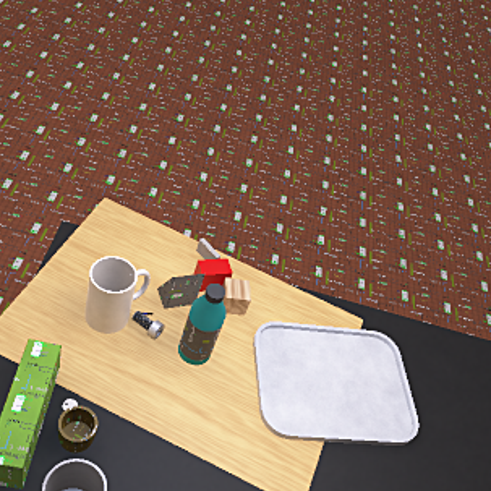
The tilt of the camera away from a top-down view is 45 deg.
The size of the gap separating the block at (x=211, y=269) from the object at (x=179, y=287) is 0.013 meters.
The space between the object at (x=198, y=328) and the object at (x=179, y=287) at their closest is 0.065 meters.
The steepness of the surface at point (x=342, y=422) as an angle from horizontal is 0 deg.
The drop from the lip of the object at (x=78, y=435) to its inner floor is 0.037 meters.
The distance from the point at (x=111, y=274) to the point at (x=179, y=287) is 0.119 meters.
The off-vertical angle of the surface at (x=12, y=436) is 90 deg.
